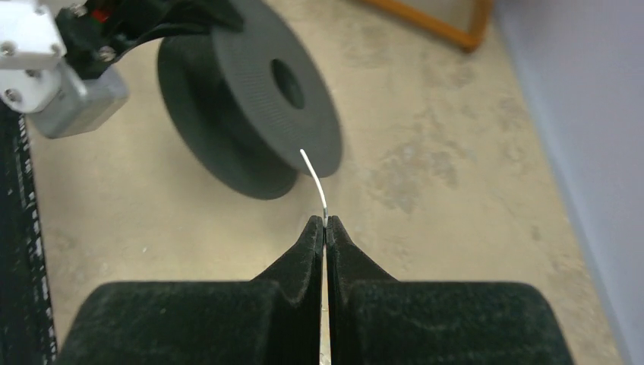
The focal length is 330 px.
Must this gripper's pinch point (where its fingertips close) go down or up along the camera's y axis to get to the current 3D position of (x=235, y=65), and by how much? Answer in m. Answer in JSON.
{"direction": "up", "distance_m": 0.110}

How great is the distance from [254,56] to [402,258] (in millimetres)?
312

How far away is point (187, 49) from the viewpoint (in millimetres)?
300

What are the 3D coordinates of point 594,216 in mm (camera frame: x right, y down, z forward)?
(426, 45, 522)

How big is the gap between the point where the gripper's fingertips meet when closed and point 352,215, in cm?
29.5

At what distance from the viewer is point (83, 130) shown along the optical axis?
162 millimetres

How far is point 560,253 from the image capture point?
50.7 cm

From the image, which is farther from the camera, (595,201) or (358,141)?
(595,201)

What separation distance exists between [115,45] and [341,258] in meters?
0.170

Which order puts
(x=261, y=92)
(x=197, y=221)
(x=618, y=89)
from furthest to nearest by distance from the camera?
(x=618, y=89) > (x=197, y=221) > (x=261, y=92)

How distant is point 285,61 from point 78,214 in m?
0.290

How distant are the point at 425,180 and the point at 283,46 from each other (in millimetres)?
271

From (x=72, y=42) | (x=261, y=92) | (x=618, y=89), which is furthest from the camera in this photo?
(x=618, y=89)

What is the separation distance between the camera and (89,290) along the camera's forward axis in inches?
14.05

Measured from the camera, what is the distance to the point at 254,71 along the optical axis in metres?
0.273

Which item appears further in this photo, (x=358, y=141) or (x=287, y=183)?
(x=358, y=141)

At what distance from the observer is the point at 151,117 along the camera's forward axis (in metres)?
0.408

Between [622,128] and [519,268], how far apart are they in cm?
24.4

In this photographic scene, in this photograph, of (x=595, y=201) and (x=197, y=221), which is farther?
(x=595, y=201)

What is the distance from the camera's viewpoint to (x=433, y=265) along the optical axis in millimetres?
454

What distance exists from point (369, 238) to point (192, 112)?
0.878 feet

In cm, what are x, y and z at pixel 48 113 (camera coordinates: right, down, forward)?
(-12.2, -3.2, 14.2)

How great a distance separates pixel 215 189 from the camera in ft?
1.340

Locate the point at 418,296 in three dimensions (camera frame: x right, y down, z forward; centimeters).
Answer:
(0.9, 1.1, 3.4)

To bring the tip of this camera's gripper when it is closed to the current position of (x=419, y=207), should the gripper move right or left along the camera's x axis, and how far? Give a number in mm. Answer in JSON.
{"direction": "right", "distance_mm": 131}

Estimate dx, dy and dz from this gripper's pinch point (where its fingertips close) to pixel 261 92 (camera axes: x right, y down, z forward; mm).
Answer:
(-53, -94, 121)

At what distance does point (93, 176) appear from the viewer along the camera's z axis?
38.0 cm
